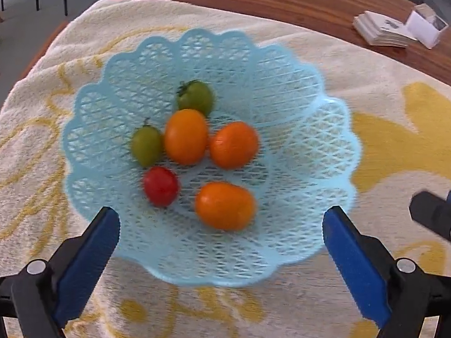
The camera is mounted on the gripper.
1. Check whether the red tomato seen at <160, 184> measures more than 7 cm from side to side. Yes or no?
no
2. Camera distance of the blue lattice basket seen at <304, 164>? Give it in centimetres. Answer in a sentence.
The distance between the lens and the blue lattice basket seen at <304, 164> is 21.4 cm.
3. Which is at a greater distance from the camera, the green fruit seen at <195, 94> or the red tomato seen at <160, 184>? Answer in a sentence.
In terms of distance to the camera, between the green fruit seen at <195, 94> and the red tomato seen at <160, 184> the larger belongs to the green fruit.
